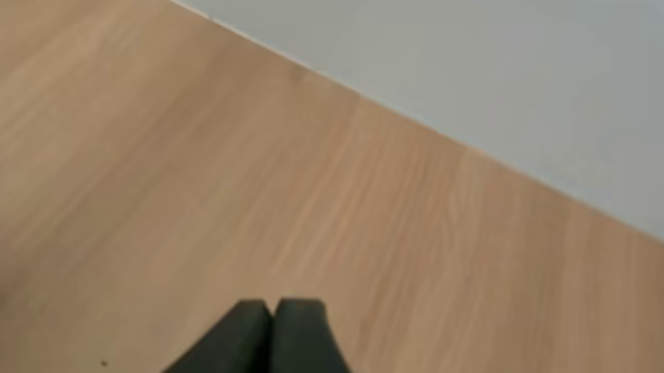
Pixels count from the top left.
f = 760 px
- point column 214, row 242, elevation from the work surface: 0.0 centimetres
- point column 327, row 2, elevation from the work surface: 5.5 centimetres
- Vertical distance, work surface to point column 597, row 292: 0.0 centimetres
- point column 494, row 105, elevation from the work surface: 3.9 centimetres
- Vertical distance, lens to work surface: 31.9 centimetres
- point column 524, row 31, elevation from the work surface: 9.9 centimetres
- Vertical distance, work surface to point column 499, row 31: 9.2 centimetres
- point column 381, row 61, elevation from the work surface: 3.2 centimetres
